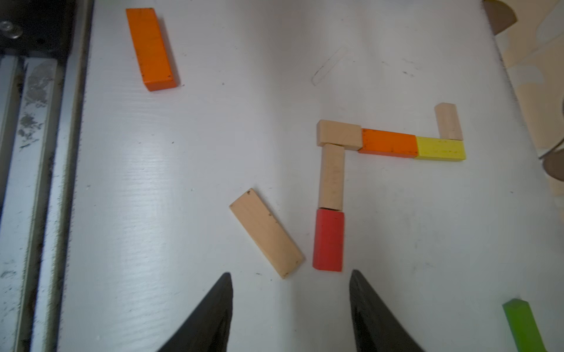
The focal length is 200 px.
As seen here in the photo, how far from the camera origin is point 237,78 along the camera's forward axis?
0.253 metres

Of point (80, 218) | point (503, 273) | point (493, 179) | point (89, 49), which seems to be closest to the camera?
point (80, 218)

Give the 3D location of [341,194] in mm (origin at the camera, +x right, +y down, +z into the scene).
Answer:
(68, 25, 240)

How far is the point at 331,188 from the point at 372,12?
0.320 metres

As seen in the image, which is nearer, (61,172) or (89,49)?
(61,172)

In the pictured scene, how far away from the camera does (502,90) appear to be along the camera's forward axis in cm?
40.3

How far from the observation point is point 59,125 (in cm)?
19.2

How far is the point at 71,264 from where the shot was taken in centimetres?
17.3

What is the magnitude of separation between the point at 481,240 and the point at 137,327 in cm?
45.1

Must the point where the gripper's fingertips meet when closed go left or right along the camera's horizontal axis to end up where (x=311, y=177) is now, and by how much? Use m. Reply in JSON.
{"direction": "right", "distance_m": 0.033}

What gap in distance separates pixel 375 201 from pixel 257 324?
0.643 ft

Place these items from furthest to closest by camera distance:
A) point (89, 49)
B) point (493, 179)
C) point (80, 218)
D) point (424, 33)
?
point (424, 33) > point (493, 179) > point (89, 49) > point (80, 218)

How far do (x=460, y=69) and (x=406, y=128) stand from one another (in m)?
0.203

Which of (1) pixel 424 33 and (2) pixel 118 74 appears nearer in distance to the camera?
(2) pixel 118 74

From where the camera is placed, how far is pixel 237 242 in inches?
8.30

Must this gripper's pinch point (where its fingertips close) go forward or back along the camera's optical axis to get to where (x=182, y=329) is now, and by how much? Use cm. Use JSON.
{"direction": "back", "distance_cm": 3.1}

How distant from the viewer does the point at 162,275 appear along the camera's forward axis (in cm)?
18.8

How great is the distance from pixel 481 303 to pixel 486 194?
15.8cm

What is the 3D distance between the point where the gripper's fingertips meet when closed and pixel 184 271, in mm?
145

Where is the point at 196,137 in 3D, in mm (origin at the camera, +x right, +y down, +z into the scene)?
(-100, -37, 223)

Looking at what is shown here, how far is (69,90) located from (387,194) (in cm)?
38.5

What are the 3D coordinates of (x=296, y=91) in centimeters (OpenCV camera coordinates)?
(1.6, -10.4, 27.2)

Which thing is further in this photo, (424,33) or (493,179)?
(424,33)

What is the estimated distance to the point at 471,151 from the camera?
0.339 m

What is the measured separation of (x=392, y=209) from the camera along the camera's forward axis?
27.2 centimetres

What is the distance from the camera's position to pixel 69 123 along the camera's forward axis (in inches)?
7.65

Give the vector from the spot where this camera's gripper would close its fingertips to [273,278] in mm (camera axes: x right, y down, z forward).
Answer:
(-13, 55, 118)
